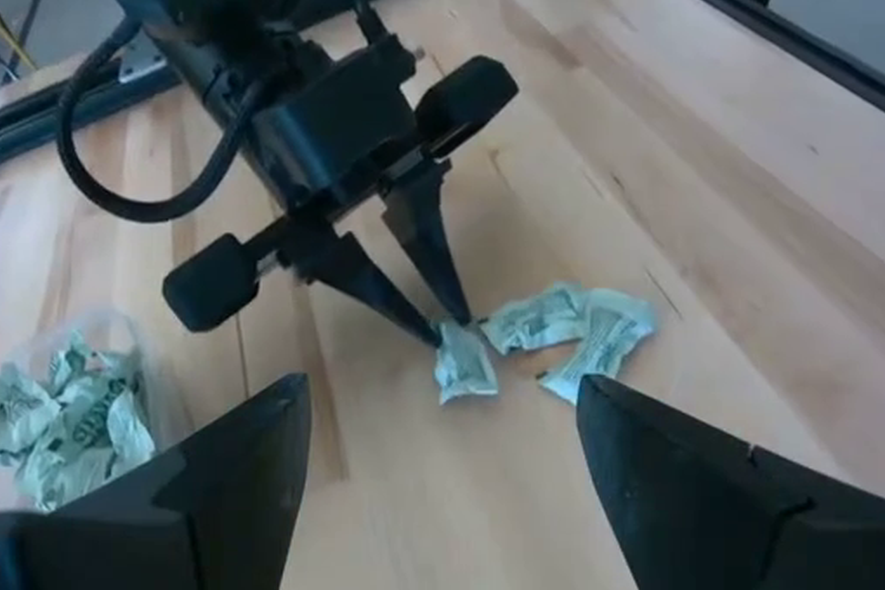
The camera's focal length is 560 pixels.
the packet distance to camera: 0.255 metres
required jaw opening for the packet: 0.023 metres
